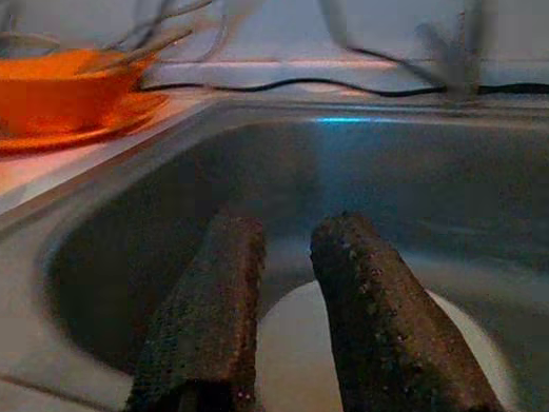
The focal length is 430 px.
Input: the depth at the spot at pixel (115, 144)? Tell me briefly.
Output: It's roughly 14.2 inches from the lens.
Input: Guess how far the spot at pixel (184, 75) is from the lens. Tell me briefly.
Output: The depth is 21.6 inches.
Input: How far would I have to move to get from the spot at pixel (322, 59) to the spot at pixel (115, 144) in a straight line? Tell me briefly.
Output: Roughly 10.7 inches in a straight line.
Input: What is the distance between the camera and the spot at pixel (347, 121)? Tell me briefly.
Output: It's 16.7 inches away.
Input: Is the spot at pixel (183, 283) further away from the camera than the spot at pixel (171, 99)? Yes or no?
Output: no
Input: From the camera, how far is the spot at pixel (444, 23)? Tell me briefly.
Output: About 17.3 inches.
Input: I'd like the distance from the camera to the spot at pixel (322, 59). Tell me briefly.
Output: The camera is 19.7 inches from the spot at pixel (322, 59).
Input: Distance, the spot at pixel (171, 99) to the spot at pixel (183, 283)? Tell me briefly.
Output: roughly 17.7 inches
